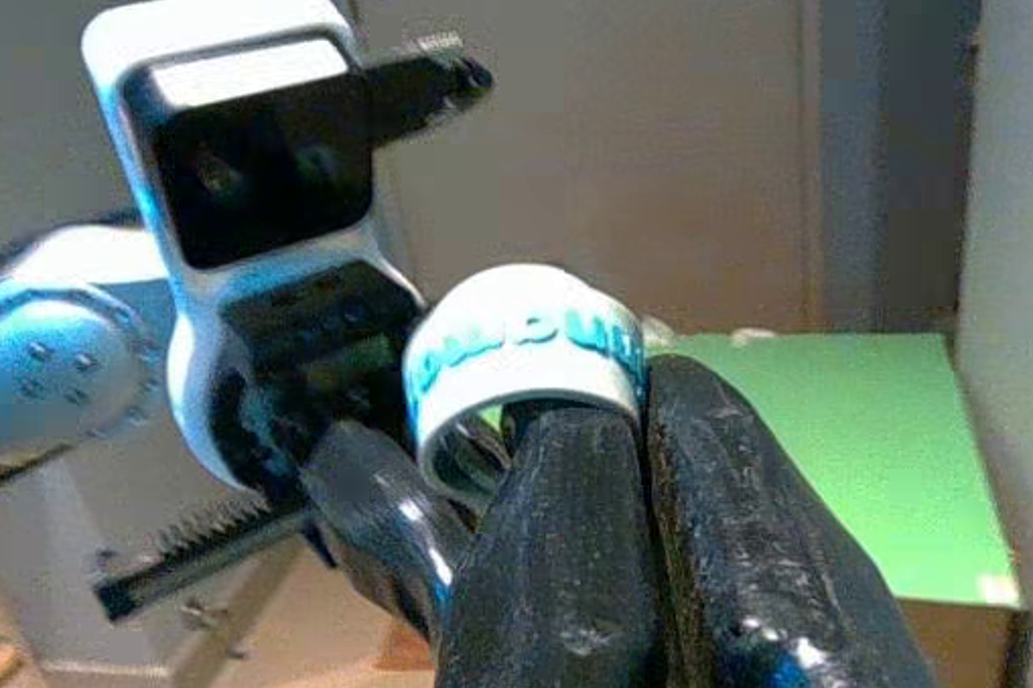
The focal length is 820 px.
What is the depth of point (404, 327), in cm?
16.9
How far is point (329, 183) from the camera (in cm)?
16.5
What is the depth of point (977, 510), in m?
0.689
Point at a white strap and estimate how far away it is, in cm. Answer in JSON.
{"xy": [524, 350], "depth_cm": 8.7}
